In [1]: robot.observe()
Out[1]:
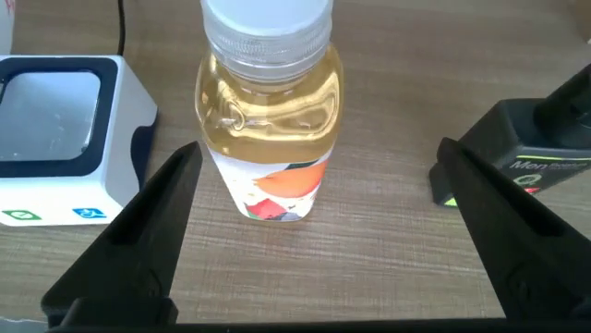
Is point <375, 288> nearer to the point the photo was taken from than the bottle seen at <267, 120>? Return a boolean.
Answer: false
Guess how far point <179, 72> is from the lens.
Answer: about 31.0 centimetres
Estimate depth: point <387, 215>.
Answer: about 24.8 centimetres
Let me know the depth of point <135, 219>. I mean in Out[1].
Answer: about 8.2 centimetres
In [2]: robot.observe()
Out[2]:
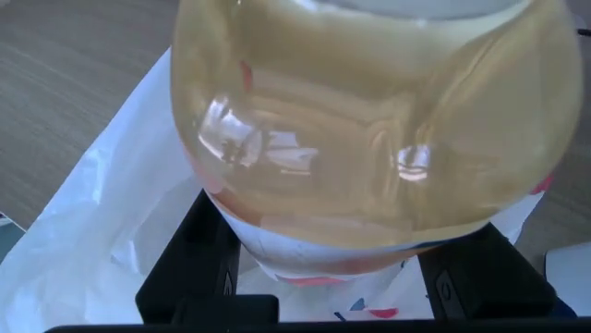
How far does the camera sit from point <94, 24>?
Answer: about 38.1 centimetres
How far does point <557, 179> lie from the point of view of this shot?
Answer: about 22.2 centimetres
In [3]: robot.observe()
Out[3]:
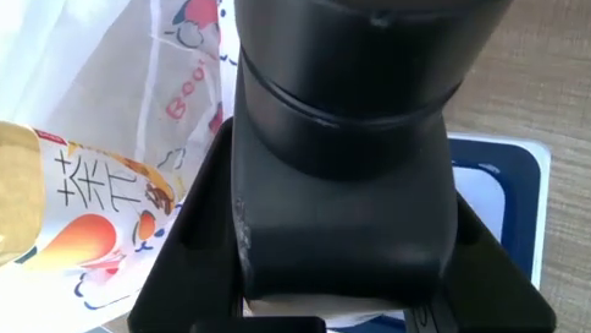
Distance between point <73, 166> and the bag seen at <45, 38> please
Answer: about 13.0 centimetres
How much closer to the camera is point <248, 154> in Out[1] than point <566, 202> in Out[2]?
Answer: 9.1 centimetres
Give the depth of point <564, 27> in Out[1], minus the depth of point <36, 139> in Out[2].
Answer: 5.7 centimetres
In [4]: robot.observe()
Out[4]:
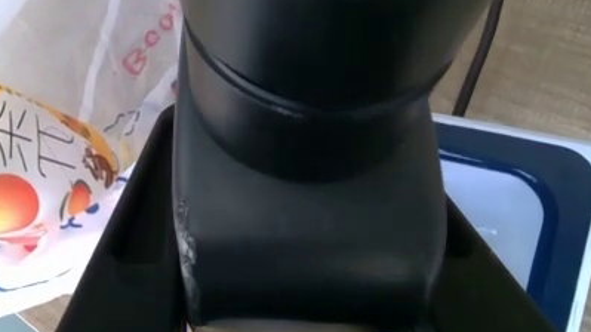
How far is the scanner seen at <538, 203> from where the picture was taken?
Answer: about 15.8 centimetres
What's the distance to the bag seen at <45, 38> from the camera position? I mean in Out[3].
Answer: about 25.7 centimetres
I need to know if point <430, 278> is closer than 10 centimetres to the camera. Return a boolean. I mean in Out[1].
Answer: false
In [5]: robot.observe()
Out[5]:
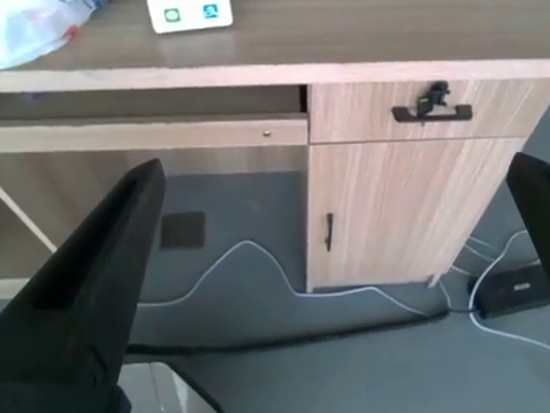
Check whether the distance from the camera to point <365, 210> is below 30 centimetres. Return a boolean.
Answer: false
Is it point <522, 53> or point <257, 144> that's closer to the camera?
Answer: point <522, 53>
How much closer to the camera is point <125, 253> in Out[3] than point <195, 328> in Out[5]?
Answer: 83.4 centimetres
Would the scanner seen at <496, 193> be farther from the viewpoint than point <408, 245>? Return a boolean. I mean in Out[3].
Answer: true
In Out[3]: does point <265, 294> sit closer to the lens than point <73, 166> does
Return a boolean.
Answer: true
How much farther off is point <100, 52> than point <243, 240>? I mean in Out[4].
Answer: about 22.7 centimetres
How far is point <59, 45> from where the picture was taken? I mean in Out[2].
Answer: about 36.6 centimetres
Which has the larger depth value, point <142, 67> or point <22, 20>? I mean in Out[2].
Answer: point <22, 20>
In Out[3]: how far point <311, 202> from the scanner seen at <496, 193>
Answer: about 12.4 centimetres
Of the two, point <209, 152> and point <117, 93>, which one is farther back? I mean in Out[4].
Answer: point <117, 93>
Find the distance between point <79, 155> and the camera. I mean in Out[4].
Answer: about 21.9 centimetres
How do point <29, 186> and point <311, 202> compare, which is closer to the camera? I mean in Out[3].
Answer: point <311, 202>
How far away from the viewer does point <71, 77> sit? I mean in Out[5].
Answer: about 51.7 centimetres
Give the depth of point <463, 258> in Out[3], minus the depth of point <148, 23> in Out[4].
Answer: -20.8 centimetres
